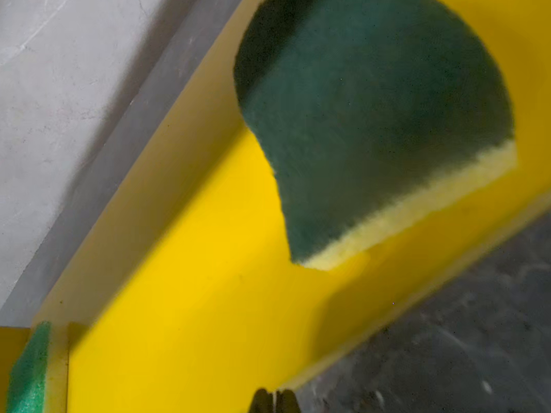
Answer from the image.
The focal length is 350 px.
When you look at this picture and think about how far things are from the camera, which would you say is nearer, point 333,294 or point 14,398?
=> point 333,294
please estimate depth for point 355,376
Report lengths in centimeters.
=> 11.5
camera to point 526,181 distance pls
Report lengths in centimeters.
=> 8.6
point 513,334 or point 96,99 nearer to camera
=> point 513,334
